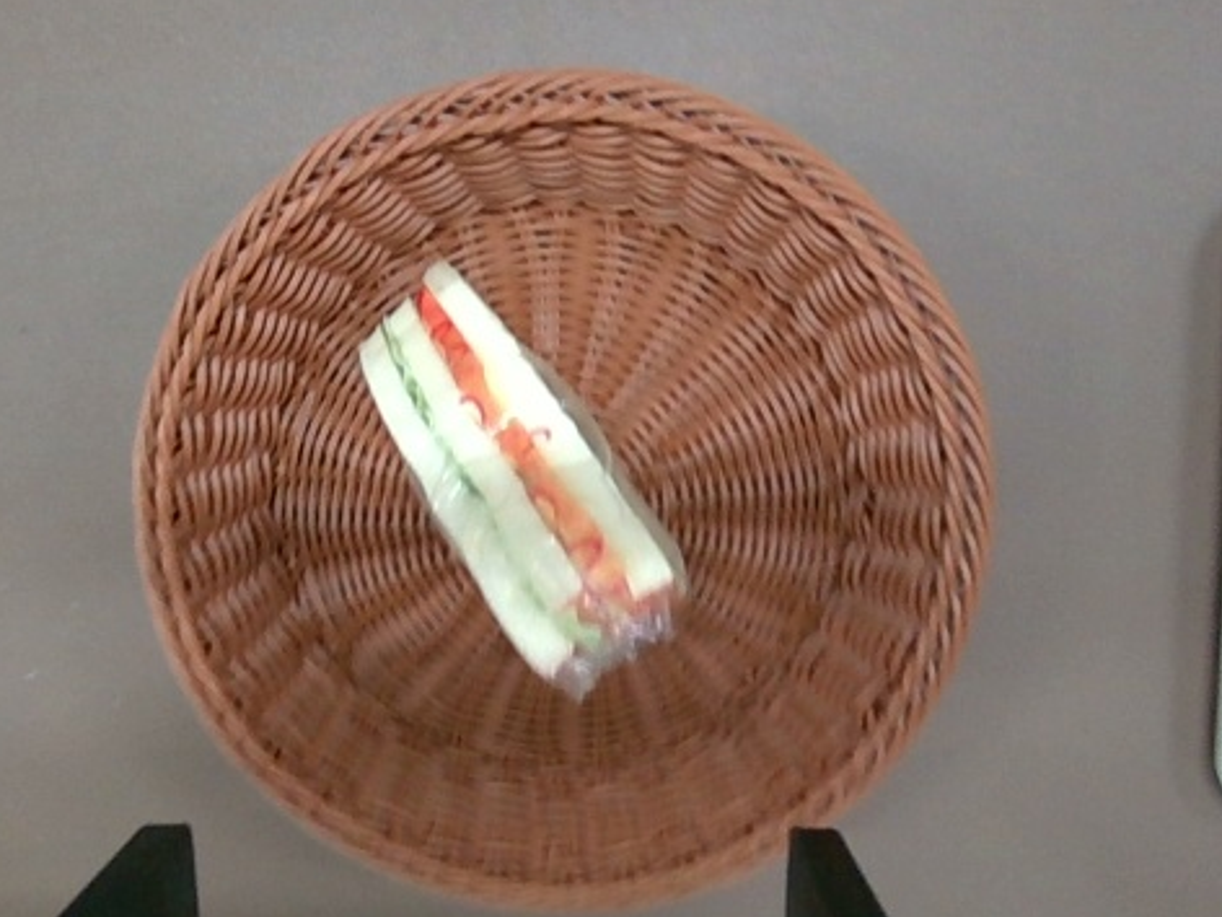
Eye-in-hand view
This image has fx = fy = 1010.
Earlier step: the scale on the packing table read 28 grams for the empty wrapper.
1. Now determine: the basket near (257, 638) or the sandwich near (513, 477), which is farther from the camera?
Comparing the basket near (257, 638) with the sandwich near (513, 477), the object at greater depth is the basket.
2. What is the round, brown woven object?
A wicker basket
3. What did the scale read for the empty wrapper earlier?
The scale read 28 grams.
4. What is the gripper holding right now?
Nothing
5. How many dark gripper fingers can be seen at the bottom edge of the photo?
There are two gripper fingers.
